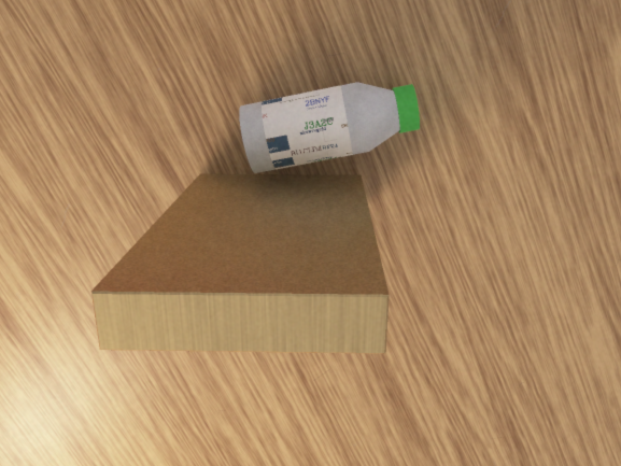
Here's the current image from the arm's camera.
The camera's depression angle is 71°.
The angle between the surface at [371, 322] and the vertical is 90°.
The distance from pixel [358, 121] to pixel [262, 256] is 141mm.
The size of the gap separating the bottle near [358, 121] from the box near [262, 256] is 6mm.
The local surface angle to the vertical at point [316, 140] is 76°.
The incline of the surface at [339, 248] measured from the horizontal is 90°.
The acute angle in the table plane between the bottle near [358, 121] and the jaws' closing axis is 10°.
